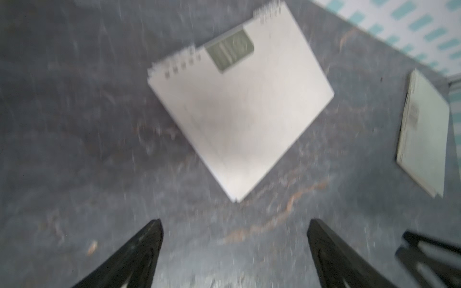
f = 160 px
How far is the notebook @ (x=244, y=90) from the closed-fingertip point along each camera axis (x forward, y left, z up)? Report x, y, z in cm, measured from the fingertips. 10.0, -1.4, 10.6
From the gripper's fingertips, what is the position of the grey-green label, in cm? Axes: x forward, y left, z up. 10.0, 0.7, 15.0
